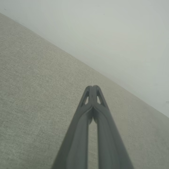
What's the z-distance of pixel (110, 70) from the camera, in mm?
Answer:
666mm
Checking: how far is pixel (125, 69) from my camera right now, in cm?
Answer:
65.4cm
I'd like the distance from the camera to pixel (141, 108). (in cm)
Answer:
41.2cm
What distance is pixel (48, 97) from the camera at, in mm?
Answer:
227mm
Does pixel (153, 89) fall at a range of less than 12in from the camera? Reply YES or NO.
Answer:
NO
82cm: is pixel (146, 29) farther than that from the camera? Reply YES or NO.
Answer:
NO
